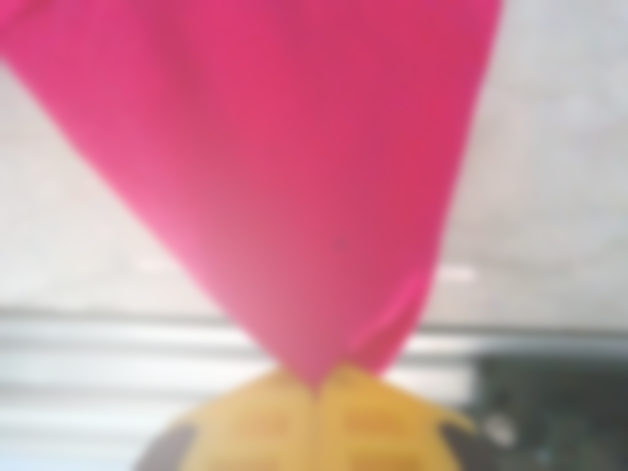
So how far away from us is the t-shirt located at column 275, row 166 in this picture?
6.8 inches
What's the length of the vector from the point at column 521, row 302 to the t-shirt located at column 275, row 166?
5.4 inches
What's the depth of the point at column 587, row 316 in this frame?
7.4 inches
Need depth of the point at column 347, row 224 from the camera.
7.0 inches
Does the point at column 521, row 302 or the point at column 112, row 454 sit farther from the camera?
The point at column 112, row 454
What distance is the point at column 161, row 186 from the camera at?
7.1 inches
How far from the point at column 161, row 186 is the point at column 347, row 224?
3.5 inches
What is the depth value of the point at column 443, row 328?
7.8 inches
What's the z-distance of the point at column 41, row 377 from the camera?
8.8 inches
